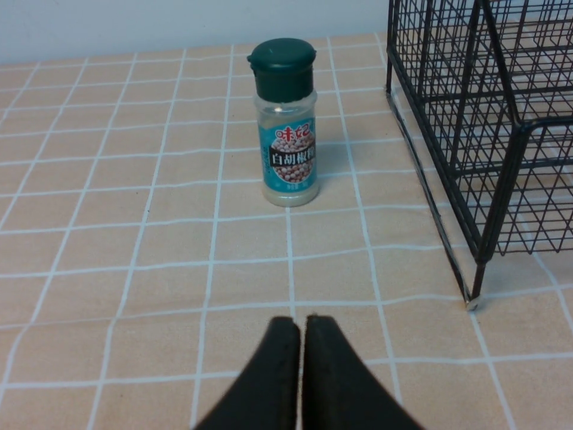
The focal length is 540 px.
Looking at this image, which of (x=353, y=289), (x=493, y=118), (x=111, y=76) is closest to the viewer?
(x=353, y=289)

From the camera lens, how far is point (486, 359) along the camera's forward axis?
0.264 meters

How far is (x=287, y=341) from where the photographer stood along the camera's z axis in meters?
0.100

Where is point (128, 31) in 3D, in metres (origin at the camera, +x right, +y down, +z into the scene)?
(-0.156, -0.182, 0.540)

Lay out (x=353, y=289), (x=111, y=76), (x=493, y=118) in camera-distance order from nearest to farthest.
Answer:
(x=353, y=289)
(x=493, y=118)
(x=111, y=76)

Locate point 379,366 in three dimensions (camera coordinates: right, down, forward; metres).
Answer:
(0.046, 0.074, 0.263)

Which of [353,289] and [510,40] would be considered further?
[510,40]

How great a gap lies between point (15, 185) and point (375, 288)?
0.265m

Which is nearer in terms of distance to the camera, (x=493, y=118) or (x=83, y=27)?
(x=493, y=118)

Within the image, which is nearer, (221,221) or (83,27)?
(221,221)

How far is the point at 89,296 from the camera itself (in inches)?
11.99

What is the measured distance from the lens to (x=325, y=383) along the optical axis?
3.35 inches

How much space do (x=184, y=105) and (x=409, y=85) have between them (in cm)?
18.7

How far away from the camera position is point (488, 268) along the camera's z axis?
0.308m

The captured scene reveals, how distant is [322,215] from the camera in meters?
0.347

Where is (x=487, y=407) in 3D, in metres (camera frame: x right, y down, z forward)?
(0.092, 0.088, 0.245)

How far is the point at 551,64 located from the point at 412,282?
293 millimetres

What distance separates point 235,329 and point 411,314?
94mm

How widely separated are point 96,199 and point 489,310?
0.852ft

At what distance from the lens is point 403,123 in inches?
16.52

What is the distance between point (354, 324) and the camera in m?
0.282

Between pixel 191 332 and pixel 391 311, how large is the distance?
0.107m

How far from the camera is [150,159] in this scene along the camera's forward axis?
40.3 cm
